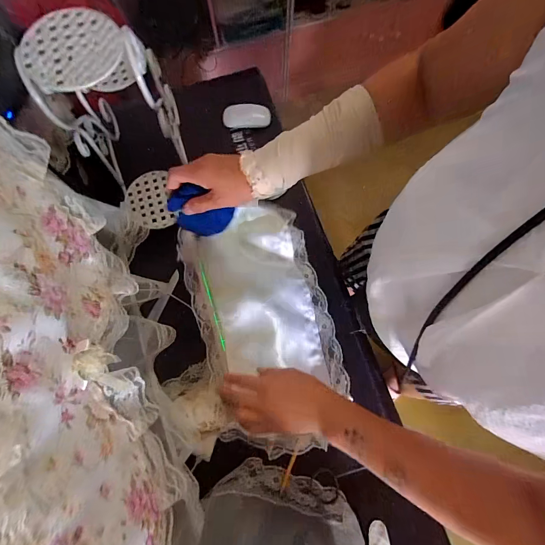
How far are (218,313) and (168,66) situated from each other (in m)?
1.228

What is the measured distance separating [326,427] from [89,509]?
0.246 meters

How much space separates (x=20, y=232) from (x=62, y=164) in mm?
248

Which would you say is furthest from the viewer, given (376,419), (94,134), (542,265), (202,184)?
(94,134)

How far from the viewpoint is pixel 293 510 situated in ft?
1.707

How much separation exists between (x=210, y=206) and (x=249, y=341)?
0.254 metres

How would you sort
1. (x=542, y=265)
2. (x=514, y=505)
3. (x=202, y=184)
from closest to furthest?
1. (x=542, y=265)
2. (x=514, y=505)
3. (x=202, y=184)

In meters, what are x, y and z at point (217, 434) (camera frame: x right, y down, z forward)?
(-0.096, 0.282, 0.517)

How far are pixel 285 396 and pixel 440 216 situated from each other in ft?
0.942

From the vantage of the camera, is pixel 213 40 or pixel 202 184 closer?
pixel 202 184

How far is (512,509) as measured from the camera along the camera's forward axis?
0.259 meters

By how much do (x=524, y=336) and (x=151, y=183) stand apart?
629 mm

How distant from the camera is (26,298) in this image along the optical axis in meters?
0.247

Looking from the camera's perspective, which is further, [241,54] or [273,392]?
[241,54]

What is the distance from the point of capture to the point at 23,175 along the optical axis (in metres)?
0.309

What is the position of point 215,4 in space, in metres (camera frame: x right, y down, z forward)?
(-0.202, -0.949, 1.056)

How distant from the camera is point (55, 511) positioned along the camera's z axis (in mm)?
210

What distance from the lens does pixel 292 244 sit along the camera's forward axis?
616 millimetres

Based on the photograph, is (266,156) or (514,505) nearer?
(514,505)

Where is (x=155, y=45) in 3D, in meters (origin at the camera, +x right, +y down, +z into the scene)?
(-0.455, -0.885, 1.162)

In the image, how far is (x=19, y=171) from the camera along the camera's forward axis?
30.6 centimetres

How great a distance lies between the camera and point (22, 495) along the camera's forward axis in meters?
0.195

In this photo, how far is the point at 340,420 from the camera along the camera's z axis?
36.3 cm
